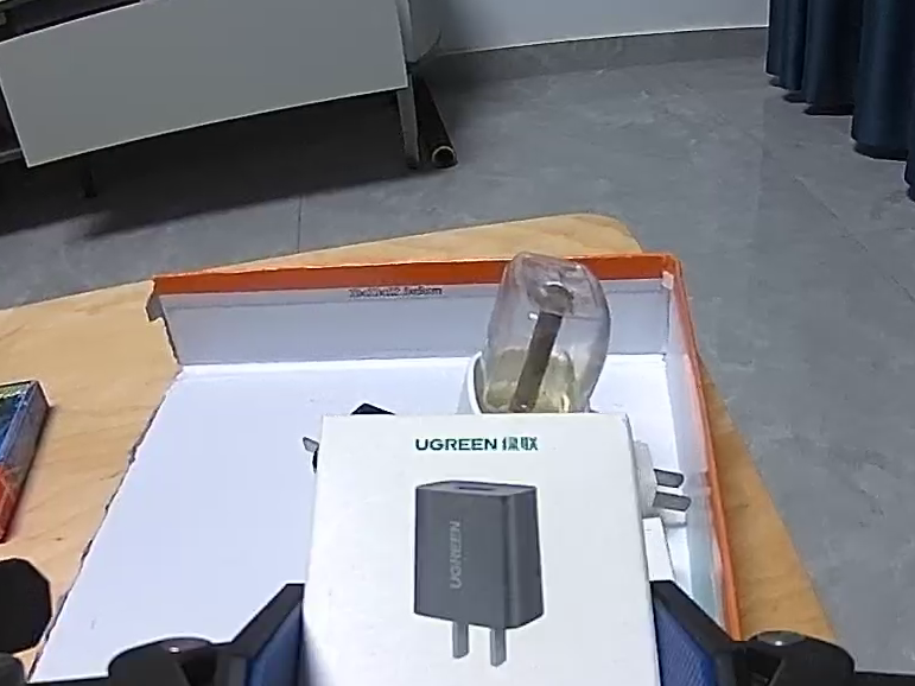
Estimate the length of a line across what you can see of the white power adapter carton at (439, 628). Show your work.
Real size ≈ 5.1 cm
Endpoints: (304, 629), (653, 627)
Size in the image = √((653 - 304)² + (629 - 627)²) = 349 px
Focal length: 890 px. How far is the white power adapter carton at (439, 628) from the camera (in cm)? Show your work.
Depth = focal length × real size / size in the image = 890 × 5.1 / 349 = 13.0 cm
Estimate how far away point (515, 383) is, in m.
0.265
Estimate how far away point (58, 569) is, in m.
0.309
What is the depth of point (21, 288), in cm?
128.8
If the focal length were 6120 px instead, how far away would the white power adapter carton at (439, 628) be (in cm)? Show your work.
Depth = focal length × real size / size in the image = 6120 × 5.1 / 349 = 89.4 cm
